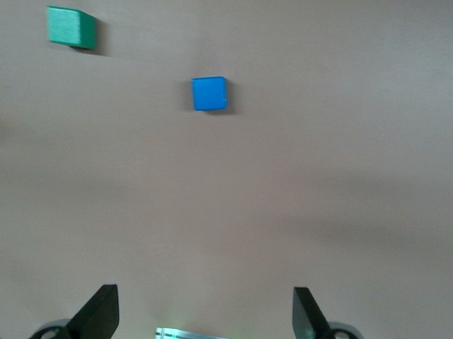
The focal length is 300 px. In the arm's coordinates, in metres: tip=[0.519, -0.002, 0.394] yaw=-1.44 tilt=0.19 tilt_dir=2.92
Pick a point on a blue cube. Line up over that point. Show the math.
Blue cube: pixel (208, 88)
Going straight down, the gripper lands at: (234, 155)
Gap right in the picture ≈ -0.038 m
Gap up in the picture ≈ 0.116 m
Picture right, in the arm's axes = (cos(yaw), sin(yaw)) = (cos(-1.44), sin(-1.44)) = (0.130, -0.991)
Picture up, in the arm's axes = (-sin(yaw), cos(yaw)) = (0.991, 0.130)
Move = gap right × picture right + gap up × picture up = -0.038 × (0.130, -0.991) + 0.116 × (0.991, 0.130) = (0.110, 0.053) m
Target = tip + move = (0.519, -0.002) + (0.110, 0.053) = (0.629, 0.051) m
Distance to move = √(0.110² + 0.053²) = 0.122 m
Lined up before moving (within 0.02 m)? 0.122 ≥ 0.02, so no
